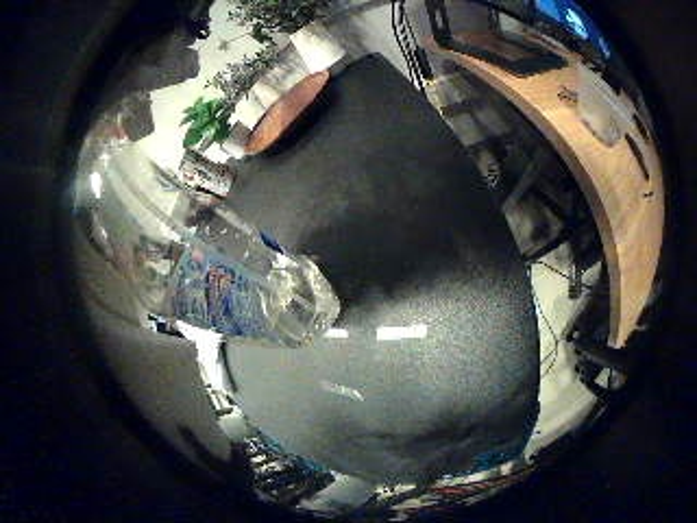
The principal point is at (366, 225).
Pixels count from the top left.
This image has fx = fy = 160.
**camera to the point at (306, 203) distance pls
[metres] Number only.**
0.200

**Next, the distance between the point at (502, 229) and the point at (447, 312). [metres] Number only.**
0.076

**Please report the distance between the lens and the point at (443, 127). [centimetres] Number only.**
15.5

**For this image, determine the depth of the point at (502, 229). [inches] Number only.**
4.2

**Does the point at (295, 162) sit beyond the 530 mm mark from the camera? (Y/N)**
N

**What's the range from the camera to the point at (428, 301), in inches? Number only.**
4.4

